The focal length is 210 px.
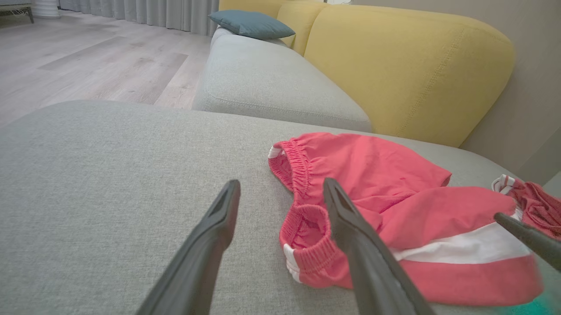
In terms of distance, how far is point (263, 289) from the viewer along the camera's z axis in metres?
0.17

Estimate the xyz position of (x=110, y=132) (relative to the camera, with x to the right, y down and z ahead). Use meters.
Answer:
(-0.227, -0.046, 0.279)

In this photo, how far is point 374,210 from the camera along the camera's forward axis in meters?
0.23

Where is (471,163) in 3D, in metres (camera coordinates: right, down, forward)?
(0.450, -0.007, 0.489)

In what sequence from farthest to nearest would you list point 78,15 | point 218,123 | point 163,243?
1. point 78,15
2. point 218,123
3. point 163,243

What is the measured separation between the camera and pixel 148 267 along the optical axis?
0.16 metres

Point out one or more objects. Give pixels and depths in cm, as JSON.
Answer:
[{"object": "yellow backrest", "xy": [408, 66], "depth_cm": 63.9}, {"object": "elastic waistband", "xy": [307, 253], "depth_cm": 14.6}]

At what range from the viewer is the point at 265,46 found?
1.20 meters

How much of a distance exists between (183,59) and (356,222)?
2.27 meters

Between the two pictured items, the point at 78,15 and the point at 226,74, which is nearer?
the point at 226,74

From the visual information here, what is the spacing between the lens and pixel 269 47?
1.22m

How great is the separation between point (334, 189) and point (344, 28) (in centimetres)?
118.0

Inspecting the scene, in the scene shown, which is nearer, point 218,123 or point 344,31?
point 218,123

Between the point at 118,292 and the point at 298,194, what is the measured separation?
153 millimetres

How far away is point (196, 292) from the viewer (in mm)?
57

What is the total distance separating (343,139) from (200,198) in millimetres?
217

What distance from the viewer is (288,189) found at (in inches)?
10.08

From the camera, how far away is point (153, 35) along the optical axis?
7.971 feet
